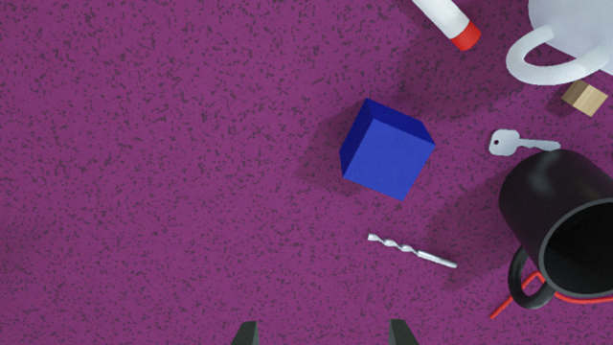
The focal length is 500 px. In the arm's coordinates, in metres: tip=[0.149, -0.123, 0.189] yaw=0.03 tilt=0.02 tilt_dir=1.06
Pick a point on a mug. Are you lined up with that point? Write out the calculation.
Mug: pixel (569, 35)
Going straight down, the gripper lands at: (314, 63)
Offset right in the picture ≈ 0.147 m
Offset up in the picture ≈ 0.025 m
Picture right, in the arm's axes = (cos(yaw), sin(yaw)) = (cos(0.03), sin(0.03)) = (1.000, 0.030)
Picture up, in the arm's axes = (-sin(yaw), cos(yaw)) = (-0.030, 1.000)
Move = offset right · picture right + offset up · picture up = 0.147 · (1.000, 0.030) + 0.025 · (-0.030, 1.000) = (0.146, 0.029) m
Target = tip + move = (0.149, -0.123) + (0.146, 0.029) = (0.295, -0.094) m
Distance to move = √(0.146² + 0.029²) = 0.149 m
Lined up (within 0.02 m)? 0.149 ≥ 0.02, so no
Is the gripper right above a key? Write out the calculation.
Key: pixel (513, 141)
Going straight down, the gripper lands at: (314, 63)
Offset right in the picture ≈ 0.147 m
Offset up in the picture ≈ -0.062 m
Picture right, in the arm's axes = (cos(yaw), sin(yaw)) = (cos(0.03), sin(0.03)) = (1.000, 0.030)
Picture up, in the arm's axes = (-sin(yaw), cos(yaw)) = (-0.030, 1.000)
Move = offset right · picture right + offset up · picture up = 0.147 · (1.000, 0.030) + (-0.062) · (-0.030, 1.000) = (0.149, -0.058) m
Target = tip + move = (0.149, -0.123) + (0.149, -0.058) = (0.298, -0.181) m
Distance to move = √(0.149² + (-0.058)²) = 0.160 m
Lined up (within 0.02 m)? 0.160 ≥ 0.02, so no
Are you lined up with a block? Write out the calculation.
Block: pixel (385, 149)
Going straight down, the gripper lands at: (314, 63)
Offset right in the picture ≈ 0.046 m
Offset up in the picture ≈ -0.048 m
Picture right, in the arm's axes = (cos(yaw), sin(yaw)) = (cos(0.03), sin(0.03)) = (1.000, 0.030)
Picture up, in the arm's axes = (-sin(yaw), cos(yaw)) = (-0.030, 1.000)
Move = offset right · picture right + offset up · picture up = 0.046 · (1.000, 0.030) + (-0.048) · (-0.030, 1.000) = (0.047, -0.047) m
Target = tip + move = (0.149, -0.123) + (0.047, -0.047) = (0.196, -0.170) m
Distance to move = √(0.047² + (-0.047)²) = 0.066 m
Lined up (within 0.02 m)? 0.066 ≥ 0.02, so no
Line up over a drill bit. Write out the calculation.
Drill bit: pixel (415, 251)
Going straight down, the gripper lands at: (314, 63)
Offset right in the picture ≈ 0.079 m
Offset up in the picture ≈ -0.157 m
Picture right, in the arm's axes = (cos(yaw), sin(yaw)) = (cos(0.03), sin(0.03)) = (1.000, 0.030)
Picture up, in the arm's axes = (-sin(yaw), cos(yaw)) = (-0.030, 1.000)
Move = offset right · picture right + offset up · picture up = 0.079 · (1.000, 0.030) + (-0.157) · (-0.030, 1.000) = (0.084, -0.155) m
Target = tip + move = (0.149, -0.123) + (0.084, -0.155) = (0.233, -0.278) m
Distance to move = √(0.084² + (-0.155)²) = 0.176 m
Lined up before the move (within 0.02 m)? 0.176 ≥ 0.02, so no
